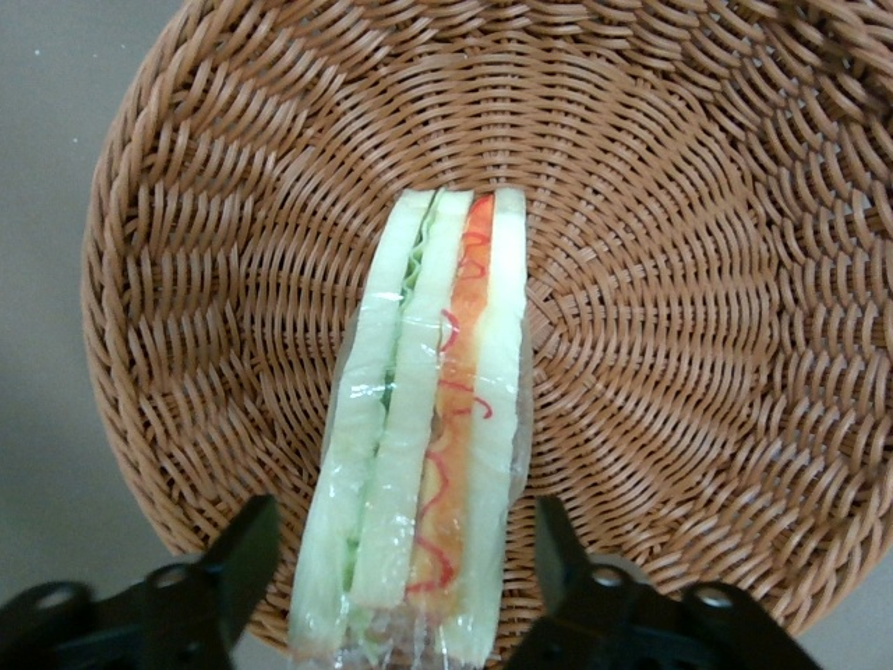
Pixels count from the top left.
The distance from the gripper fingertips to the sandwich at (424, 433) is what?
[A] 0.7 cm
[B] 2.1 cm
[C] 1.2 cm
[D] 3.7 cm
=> D
